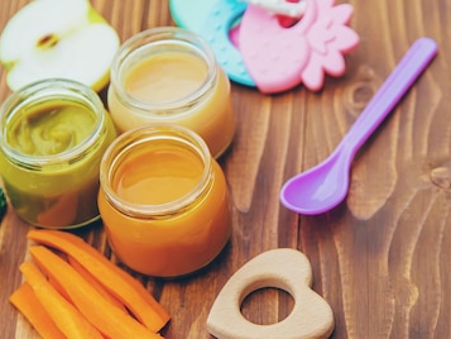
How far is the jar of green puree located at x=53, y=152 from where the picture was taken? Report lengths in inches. 27.3 in
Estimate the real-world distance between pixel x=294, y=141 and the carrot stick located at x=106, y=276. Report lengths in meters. 0.124 m
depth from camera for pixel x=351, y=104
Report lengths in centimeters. 75.4 cm
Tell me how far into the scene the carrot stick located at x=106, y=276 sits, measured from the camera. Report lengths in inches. 27.2 in
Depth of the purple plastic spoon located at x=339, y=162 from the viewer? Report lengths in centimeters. 72.6 cm
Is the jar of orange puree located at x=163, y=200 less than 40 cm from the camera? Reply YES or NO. NO
